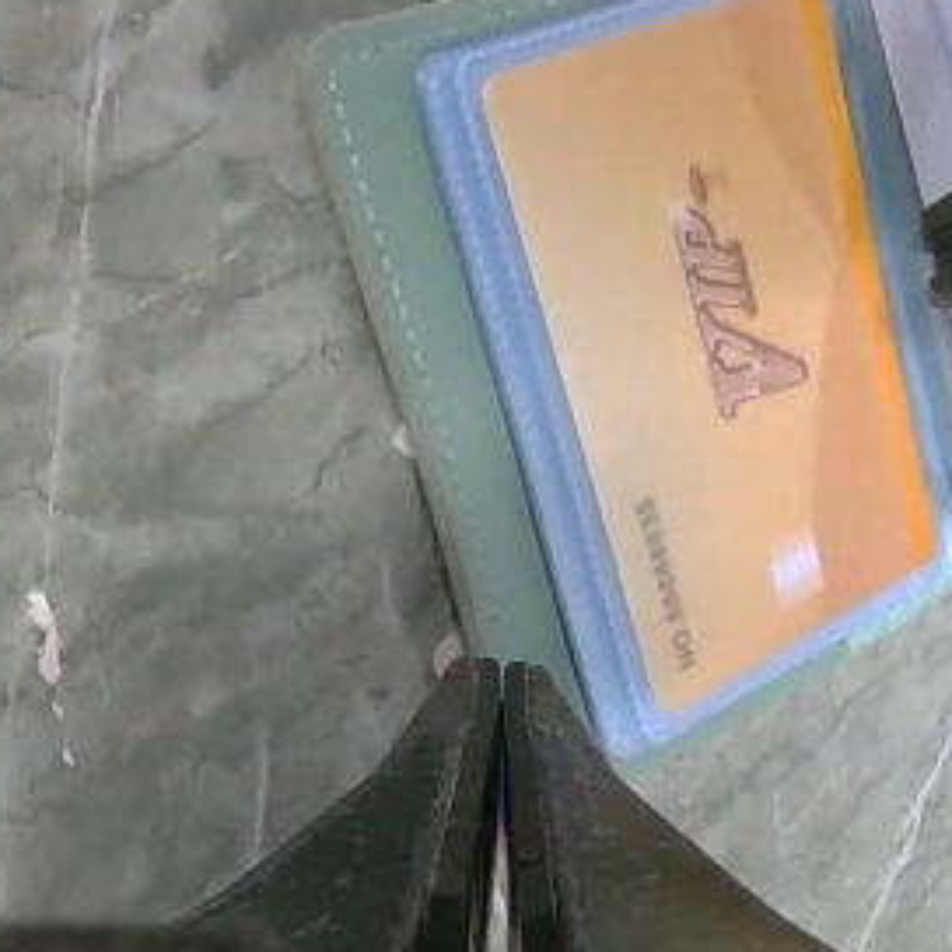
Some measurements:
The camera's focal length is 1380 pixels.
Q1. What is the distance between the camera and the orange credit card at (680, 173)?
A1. 17.5cm

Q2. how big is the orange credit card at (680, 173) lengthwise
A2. 8.6cm

